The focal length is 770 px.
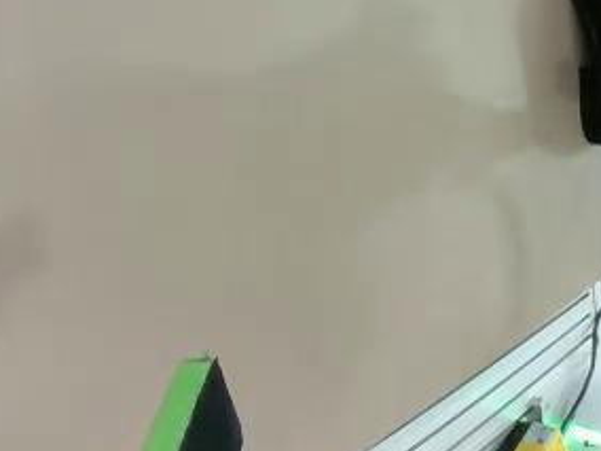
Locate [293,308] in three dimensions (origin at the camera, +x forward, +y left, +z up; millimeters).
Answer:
(415, 5, -45)

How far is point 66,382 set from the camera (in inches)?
12.60

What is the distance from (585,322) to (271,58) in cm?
73.3

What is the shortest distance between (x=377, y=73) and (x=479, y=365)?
0.233 metres

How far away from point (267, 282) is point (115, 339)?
9.5 cm

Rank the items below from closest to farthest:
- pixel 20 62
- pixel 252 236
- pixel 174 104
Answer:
pixel 20 62, pixel 174 104, pixel 252 236

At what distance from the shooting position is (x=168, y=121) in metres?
0.351

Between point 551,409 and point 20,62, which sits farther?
point 551,409

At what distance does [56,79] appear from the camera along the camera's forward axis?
30.9cm

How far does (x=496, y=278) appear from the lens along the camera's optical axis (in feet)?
1.835

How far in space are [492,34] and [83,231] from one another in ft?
1.140

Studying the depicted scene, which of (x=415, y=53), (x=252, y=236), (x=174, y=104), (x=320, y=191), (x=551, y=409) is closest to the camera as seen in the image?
(x=174, y=104)

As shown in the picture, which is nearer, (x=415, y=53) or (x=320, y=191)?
(x=320, y=191)

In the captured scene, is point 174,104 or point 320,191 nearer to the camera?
point 174,104

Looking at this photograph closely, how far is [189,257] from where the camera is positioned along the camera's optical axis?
365 mm

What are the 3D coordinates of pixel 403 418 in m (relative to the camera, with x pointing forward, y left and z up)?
(0.486, -0.063, -0.125)

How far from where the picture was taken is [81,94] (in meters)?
0.318

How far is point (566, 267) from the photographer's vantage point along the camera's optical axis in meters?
0.643

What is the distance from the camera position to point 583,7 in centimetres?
63.1

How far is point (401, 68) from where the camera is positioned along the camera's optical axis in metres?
0.467

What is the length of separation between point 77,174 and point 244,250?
0.331ft

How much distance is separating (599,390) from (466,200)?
517 millimetres

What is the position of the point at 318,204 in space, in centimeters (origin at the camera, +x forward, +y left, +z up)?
(42.4, -1.0, 1.1)
